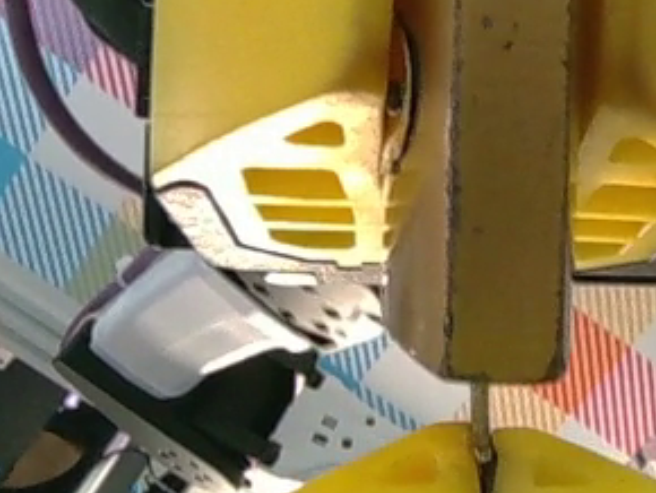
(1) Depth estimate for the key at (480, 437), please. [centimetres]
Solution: 8.6 cm
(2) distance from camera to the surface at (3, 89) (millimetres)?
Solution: 784 mm
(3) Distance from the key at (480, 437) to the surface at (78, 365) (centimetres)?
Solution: 41.2 cm
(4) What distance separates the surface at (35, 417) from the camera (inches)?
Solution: 38.7 in
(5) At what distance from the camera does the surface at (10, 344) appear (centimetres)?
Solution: 84.8 cm
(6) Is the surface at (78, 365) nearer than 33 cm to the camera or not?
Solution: nope
